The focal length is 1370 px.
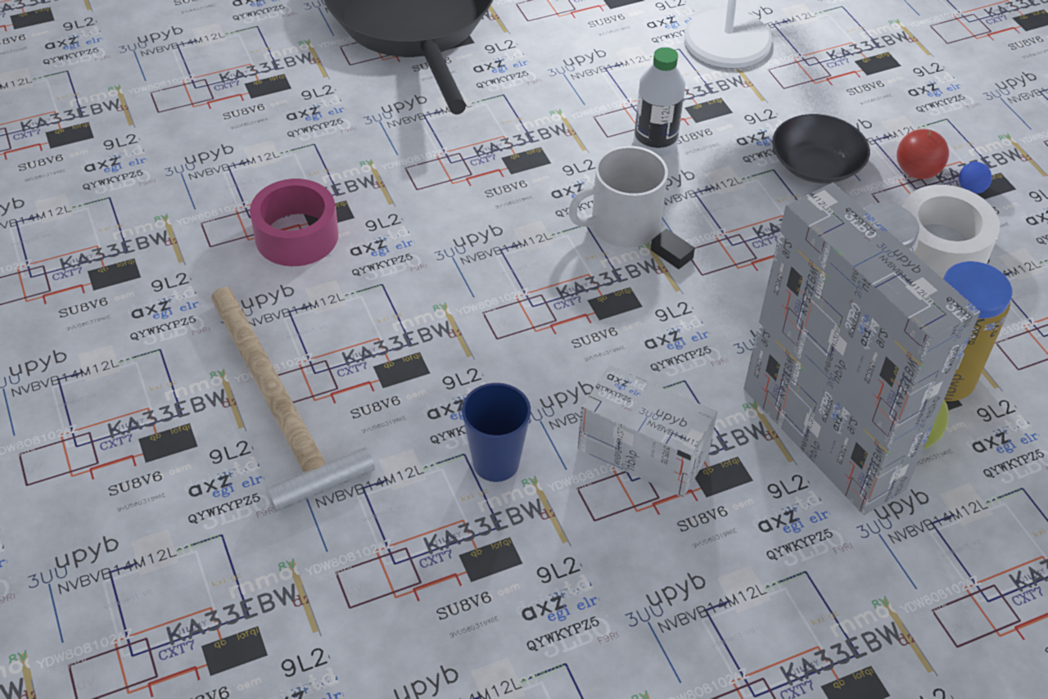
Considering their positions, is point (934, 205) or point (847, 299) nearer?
point (847, 299)

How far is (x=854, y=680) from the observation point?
1.296 m

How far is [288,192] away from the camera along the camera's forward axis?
5.413 feet

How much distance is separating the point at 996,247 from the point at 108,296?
1.059m

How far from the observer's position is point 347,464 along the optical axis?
1.412 metres

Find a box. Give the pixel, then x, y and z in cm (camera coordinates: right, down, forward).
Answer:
(646, 430), at (12.3, 8.2, 138.5)

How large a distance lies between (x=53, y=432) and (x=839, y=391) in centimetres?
82.1

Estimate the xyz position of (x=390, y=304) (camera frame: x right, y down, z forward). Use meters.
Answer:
(-0.154, -0.052, 1.587)

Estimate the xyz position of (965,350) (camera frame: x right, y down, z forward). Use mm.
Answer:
(463, 1, 1439)

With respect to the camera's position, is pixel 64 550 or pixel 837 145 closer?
pixel 64 550

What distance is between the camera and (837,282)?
128.1 centimetres

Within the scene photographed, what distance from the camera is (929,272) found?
1247 millimetres

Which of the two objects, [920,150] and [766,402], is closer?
[766,402]

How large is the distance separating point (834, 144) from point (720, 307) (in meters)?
0.325

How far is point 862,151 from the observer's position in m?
1.736

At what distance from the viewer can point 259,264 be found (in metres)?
1.624

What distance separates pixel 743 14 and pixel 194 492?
1028mm

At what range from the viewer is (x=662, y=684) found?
1290 millimetres
